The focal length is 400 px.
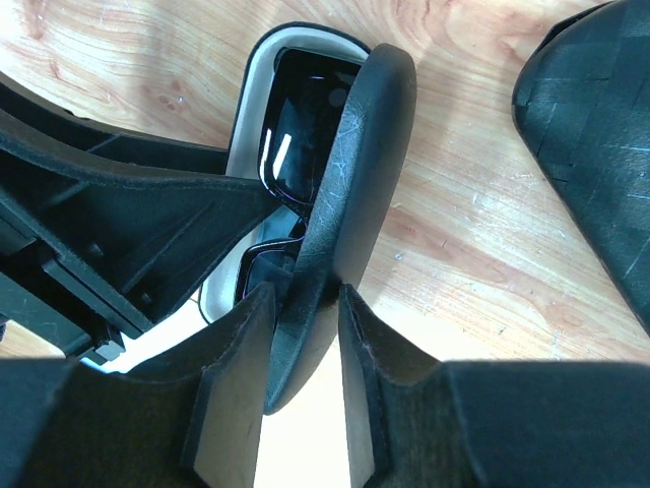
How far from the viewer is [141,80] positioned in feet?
0.69

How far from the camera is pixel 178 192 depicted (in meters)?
0.15

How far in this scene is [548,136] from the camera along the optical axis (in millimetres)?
140

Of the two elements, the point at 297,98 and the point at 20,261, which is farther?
the point at 297,98

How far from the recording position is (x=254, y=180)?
0.567 ft

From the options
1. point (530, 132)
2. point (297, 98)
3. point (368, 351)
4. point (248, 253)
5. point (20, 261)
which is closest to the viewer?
point (368, 351)

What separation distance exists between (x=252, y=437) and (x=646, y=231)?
0.483 feet

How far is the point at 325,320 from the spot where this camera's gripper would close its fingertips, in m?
0.01

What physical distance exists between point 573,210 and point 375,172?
7.8 centimetres

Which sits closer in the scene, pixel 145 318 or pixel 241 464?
pixel 241 464

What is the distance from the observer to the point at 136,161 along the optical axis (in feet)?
0.54

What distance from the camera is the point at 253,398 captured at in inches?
4.14

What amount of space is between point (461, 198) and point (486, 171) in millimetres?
16

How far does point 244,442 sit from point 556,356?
172 mm

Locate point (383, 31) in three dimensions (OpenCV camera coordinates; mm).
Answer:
(27, -92, 171)

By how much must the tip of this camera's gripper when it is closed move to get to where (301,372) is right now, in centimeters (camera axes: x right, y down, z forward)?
(-0.2, 3.2, 0.7)

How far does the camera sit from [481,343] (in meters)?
0.21

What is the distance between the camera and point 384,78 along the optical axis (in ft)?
0.41

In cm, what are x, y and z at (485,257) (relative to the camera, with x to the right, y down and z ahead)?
(7.9, 0.8, 19.1)

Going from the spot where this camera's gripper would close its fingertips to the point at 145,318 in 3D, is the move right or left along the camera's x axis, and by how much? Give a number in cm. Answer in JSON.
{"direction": "left", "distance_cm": 6.1}

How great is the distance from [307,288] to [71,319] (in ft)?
0.27

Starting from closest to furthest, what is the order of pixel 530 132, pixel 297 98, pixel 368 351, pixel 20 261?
pixel 368 351 → pixel 20 261 → pixel 530 132 → pixel 297 98

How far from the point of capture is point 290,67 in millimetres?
161

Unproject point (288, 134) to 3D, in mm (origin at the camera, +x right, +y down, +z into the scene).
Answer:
(-14, -46, 169)

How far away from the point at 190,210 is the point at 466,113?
4.92 inches

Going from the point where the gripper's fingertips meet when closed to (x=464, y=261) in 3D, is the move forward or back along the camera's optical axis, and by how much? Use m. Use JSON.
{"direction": "forward", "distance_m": 0.045}

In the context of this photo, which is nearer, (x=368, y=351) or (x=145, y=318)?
(x=368, y=351)
